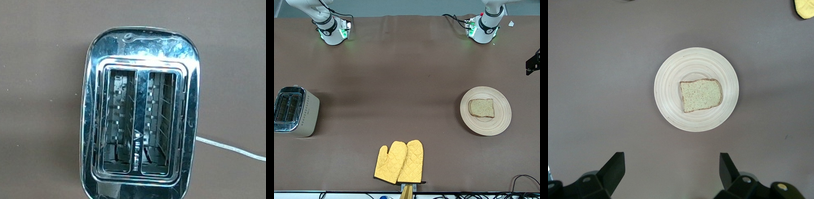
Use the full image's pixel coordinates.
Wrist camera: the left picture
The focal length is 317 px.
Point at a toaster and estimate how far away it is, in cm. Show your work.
Location: (141, 119)
Endpoints: (81, 119), (197, 119)
Apparent size = 197 - 81 = 116 px
Actual size ≈ 15.6 cm
Depth = focal length × actual size / apparent size = 317 × 15.6 / 116 = 42.6 cm
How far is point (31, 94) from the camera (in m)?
0.602
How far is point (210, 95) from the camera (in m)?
0.595
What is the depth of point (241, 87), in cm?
59.3
